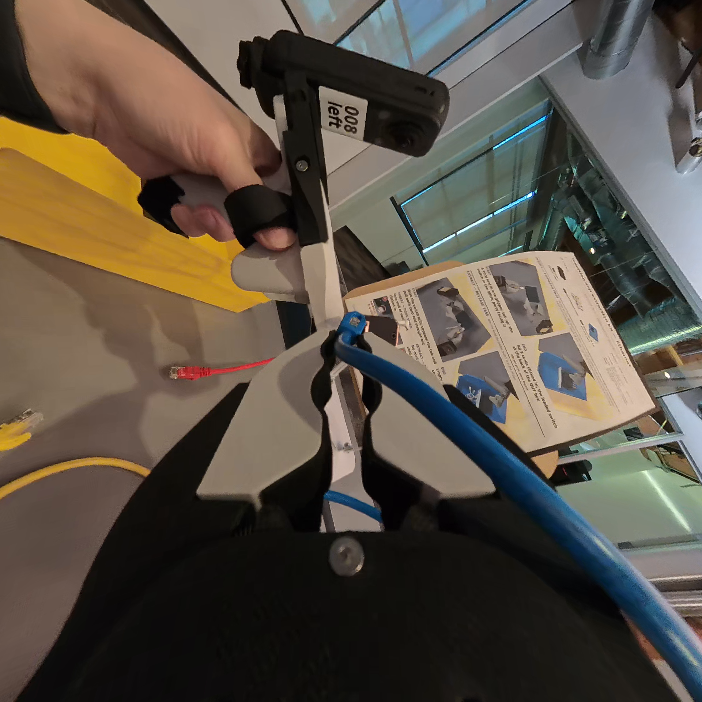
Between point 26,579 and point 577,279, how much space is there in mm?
720

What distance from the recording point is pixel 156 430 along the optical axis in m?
0.289

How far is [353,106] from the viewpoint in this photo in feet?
0.599

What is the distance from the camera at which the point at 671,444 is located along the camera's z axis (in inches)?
152.03

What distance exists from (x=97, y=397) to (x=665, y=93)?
380.3cm

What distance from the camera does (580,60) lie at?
2.501m

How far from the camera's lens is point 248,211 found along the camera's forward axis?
0.483 feet

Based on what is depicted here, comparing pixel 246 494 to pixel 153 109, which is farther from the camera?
pixel 153 109

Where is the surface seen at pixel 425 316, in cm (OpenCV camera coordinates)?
(11.3, -5.3, 44.9)

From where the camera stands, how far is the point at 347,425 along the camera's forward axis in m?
0.615

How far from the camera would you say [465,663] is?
0.039m

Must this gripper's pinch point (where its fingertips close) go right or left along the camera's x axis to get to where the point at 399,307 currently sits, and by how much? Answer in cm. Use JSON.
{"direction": "right", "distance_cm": 7.7}

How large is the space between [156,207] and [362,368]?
0.184 m

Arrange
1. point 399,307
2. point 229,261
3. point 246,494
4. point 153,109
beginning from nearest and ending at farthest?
point 246,494 < point 153,109 < point 229,261 < point 399,307

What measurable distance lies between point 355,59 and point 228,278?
0.253 m

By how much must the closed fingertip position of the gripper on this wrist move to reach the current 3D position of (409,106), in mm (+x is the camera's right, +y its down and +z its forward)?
(36, -139, 30)

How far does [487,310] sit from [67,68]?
45.9 centimetres

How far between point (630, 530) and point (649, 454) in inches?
63.31

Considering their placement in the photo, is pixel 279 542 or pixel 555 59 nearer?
pixel 279 542

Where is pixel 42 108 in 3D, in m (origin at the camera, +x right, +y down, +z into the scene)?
(-0.153, -0.120, 0.146)

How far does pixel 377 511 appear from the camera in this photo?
0.769 feet

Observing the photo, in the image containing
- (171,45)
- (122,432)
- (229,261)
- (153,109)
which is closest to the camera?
(153,109)

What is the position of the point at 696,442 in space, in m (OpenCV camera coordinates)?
(3.259, 0.861, 2.780)

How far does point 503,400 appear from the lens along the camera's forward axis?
1.329 feet

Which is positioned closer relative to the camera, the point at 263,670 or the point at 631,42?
the point at 263,670

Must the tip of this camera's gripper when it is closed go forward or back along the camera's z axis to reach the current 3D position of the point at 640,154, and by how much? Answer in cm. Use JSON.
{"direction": "forward", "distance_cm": 209.0}

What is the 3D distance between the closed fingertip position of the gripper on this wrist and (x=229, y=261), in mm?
241
